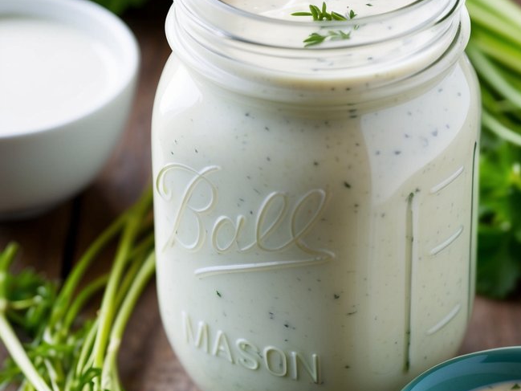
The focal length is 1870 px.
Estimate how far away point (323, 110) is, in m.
0.44
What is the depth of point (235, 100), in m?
0.44
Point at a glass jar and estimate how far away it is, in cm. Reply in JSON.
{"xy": [316, 161], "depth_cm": 43.9}
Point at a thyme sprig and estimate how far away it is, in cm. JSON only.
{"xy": [325, 17], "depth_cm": 44.4}
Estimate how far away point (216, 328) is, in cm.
47.3
